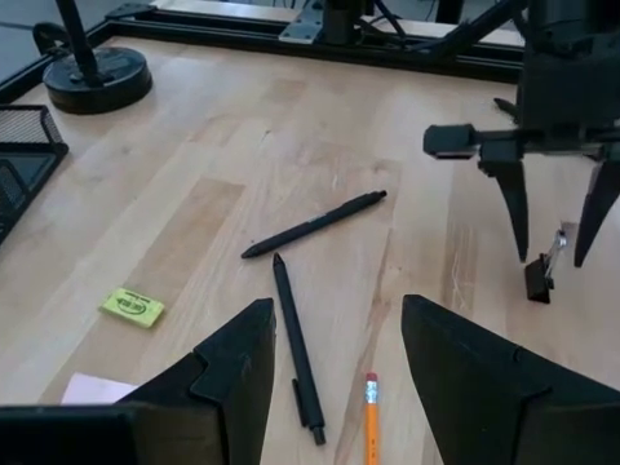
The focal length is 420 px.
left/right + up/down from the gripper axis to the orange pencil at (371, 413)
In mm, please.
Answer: 34 millimetres to the right; 127 millimetres down
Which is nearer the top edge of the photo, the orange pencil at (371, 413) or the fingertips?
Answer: The fingertips
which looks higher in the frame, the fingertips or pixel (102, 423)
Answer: The fingertips
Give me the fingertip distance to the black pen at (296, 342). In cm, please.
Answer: Approximately 17.7 centimetres
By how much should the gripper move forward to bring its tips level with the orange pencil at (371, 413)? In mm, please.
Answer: Approximately 100 millimetres
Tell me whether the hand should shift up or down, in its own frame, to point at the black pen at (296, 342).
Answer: Down
